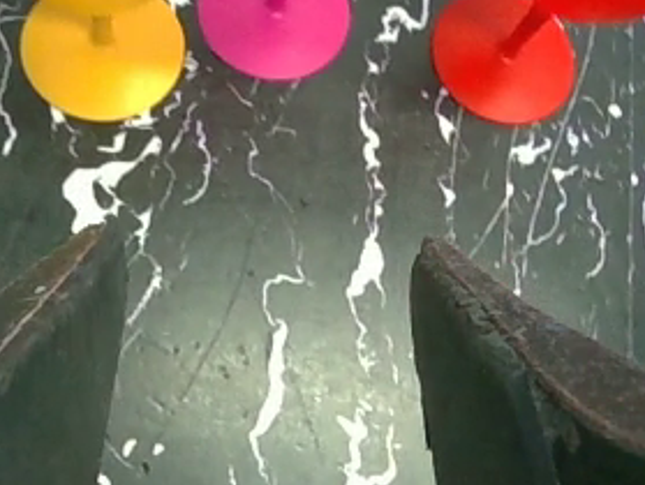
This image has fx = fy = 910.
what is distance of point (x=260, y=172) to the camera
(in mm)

412 mm

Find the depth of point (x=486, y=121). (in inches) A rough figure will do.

17 in

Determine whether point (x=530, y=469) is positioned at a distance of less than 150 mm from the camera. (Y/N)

Y

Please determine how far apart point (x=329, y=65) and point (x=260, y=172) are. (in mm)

65 mm

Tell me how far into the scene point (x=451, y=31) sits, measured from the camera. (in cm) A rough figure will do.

45 cm

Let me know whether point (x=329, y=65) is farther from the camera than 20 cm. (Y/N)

Y

